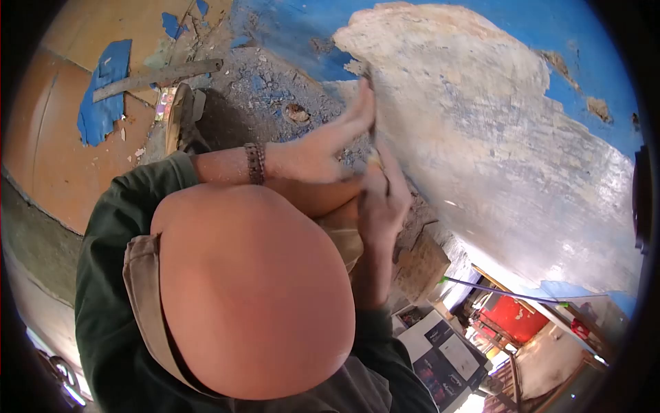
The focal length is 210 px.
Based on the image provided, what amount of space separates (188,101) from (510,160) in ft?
1.650

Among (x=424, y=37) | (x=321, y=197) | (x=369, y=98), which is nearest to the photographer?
(x=424, y=37)

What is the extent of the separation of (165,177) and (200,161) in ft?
0.147

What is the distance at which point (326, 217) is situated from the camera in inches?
17.45

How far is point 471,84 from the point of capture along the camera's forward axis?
14.9 centimetres

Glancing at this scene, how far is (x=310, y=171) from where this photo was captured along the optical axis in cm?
23.1

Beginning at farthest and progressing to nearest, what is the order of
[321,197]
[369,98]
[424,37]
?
1. [321,197]
2. [369,98]
3. [424,37]

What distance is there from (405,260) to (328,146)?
0.903 m

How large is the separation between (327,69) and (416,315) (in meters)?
1.602

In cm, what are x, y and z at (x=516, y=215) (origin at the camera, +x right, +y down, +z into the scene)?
(38.9, 3.2, 29.8)

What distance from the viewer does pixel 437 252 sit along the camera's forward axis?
840mm

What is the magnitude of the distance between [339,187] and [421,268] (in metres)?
0.724

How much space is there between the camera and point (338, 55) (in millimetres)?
251

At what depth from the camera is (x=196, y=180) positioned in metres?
0.184

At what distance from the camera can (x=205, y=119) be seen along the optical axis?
1.149ft

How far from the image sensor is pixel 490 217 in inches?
16.73

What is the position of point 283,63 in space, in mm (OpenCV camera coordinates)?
(-86, -277, 362)

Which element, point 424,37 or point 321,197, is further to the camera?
point 321,197

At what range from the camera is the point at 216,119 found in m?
0.361

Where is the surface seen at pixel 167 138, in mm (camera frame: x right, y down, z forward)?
(-256, -99, 263)

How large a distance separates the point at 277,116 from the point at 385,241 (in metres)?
0.332
